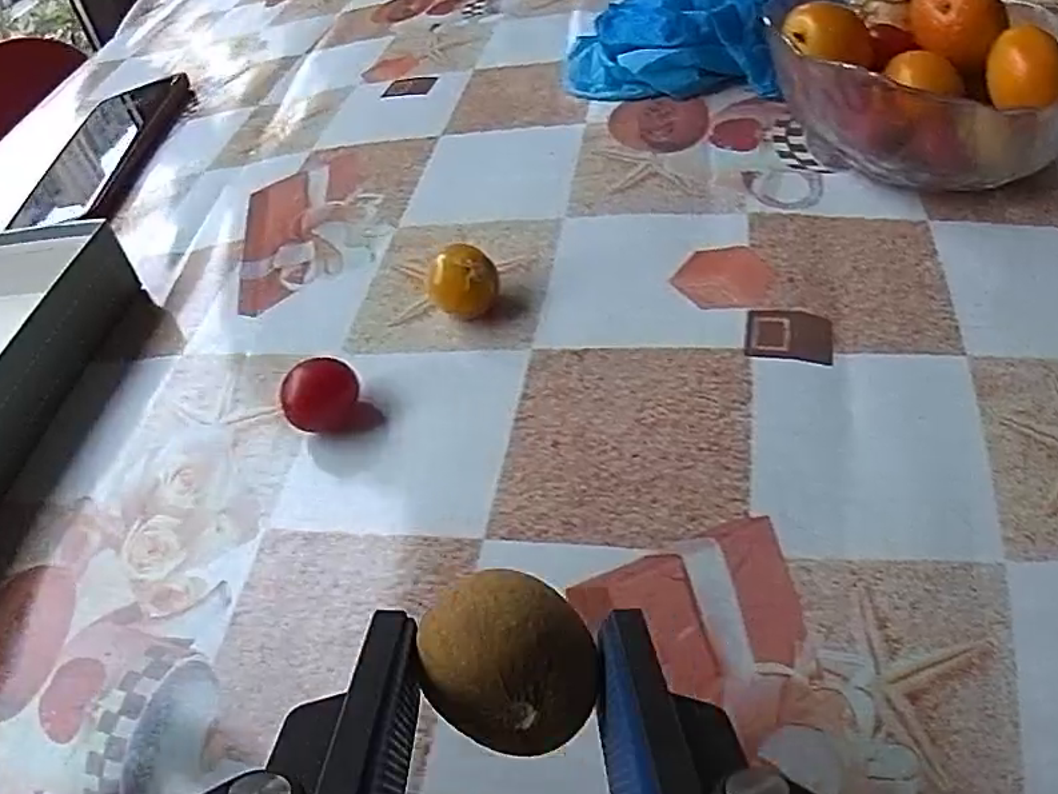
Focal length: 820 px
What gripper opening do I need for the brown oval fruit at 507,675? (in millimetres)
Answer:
27 mm
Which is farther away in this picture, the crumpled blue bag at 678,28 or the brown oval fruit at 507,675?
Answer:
the crumpled blue bag
